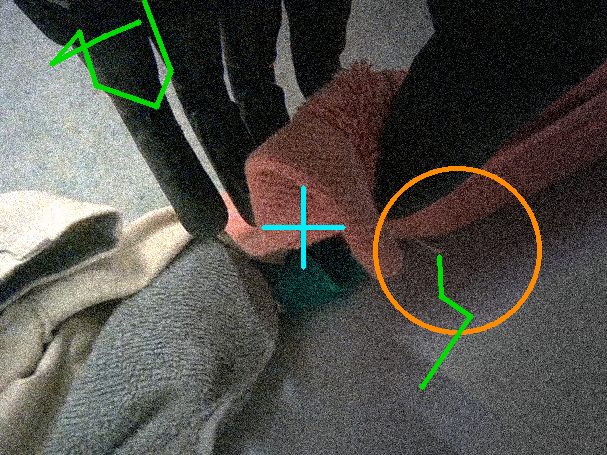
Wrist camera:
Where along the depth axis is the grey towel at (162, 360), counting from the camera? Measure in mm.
172mm
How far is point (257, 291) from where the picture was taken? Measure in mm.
227mm
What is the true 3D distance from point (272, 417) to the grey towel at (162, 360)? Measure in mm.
65mm
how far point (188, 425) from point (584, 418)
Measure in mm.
154mm
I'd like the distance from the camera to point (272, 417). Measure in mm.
193mm
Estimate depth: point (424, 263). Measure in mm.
242mm
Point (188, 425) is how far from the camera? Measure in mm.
163mm
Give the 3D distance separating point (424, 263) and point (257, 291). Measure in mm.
109mm
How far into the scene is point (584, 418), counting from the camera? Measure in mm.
128mm
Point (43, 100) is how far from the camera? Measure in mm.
514mm
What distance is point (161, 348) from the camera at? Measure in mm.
175mm
